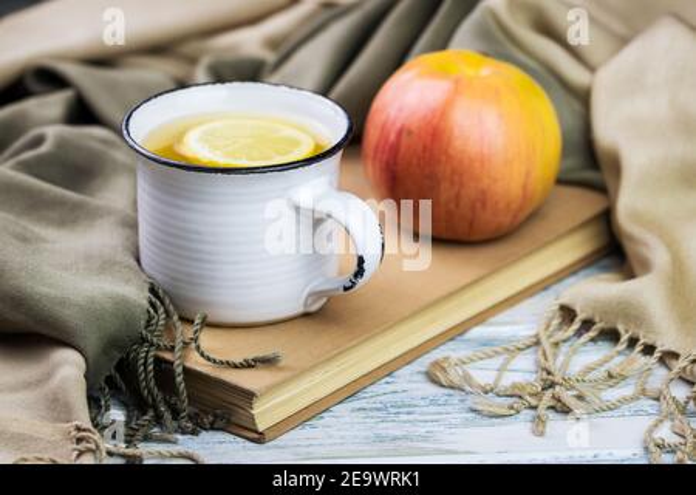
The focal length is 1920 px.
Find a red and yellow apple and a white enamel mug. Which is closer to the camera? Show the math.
Red and yellow apple: at (463, 143), depth ≈ 76.8 cm
White enamel mug: at (237, 209), depth ≈ 69.3 cm
Compare the depths: 69.3 < 76.8
Closer to the camera: white enamel mug
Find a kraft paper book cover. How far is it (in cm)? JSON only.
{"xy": [392, 316], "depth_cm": 72.3}
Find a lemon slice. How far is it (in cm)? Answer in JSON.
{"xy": [245, 143], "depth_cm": 72.6}
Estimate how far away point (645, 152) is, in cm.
81.1
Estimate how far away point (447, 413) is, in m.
0.70
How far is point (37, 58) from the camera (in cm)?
91.2
